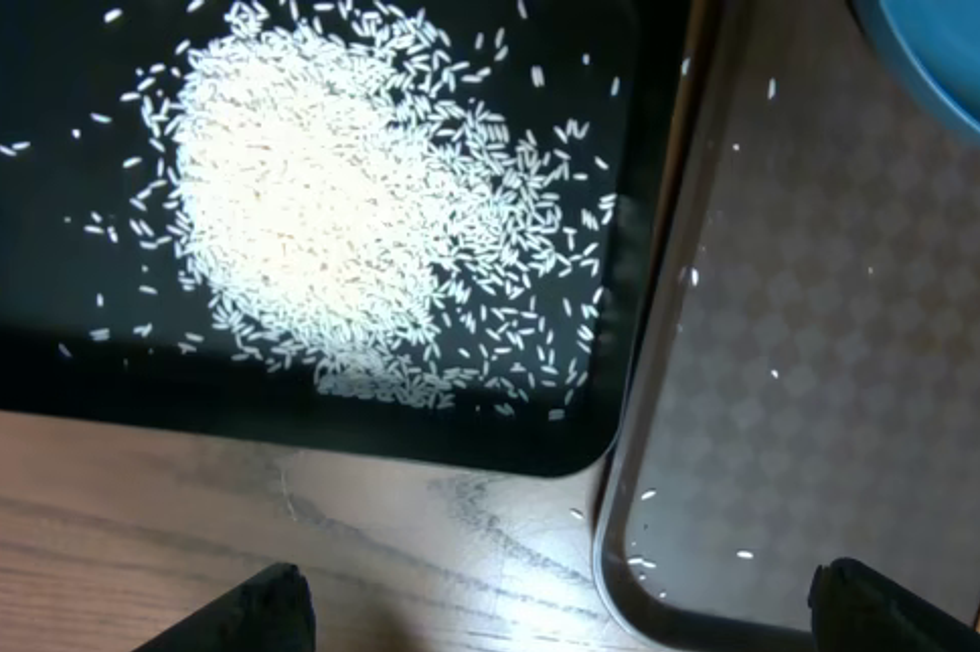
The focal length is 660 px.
what sideways move puts the gripper in line with the black tray at (7, 276) in centimetres? Just the number. Count left as positive. 21.2
After a 8.2 centimeters push forward along its pointing axis, is the end effector still shy of the black tray at (7, 276)? Write 1 for yes and 0 for no. 1
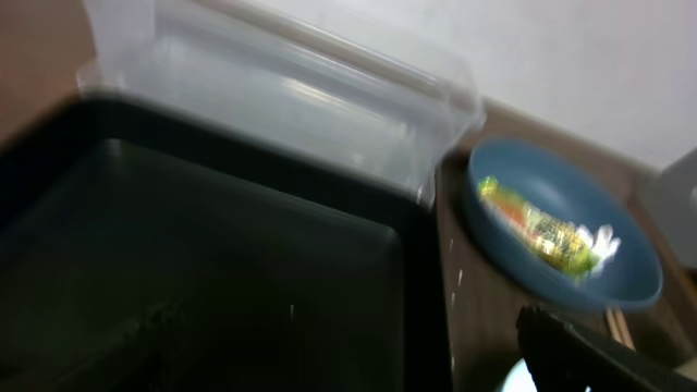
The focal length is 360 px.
what sideways move puts the gripper in line with the bowl at (526, 168) in centimetres? Just the number. Use signs: + is left. -20.4
After a 17 centimeters push forward along its pointing axis, is the end effector still shy of the bowl at (526, 168)? Write 1 for yes and 0 for no. 1
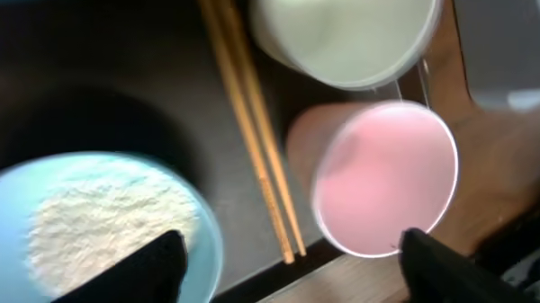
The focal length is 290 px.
what sideways move puts the gripper in line with the pink-lined cup in centimetres? Just the number. Positive means left. -6.0
After a 9.3 centimeters push forward along its pointing axis, is the end effector still shy of the bowl at (31, 180)? Write 1 for yes and 0 for no. 0
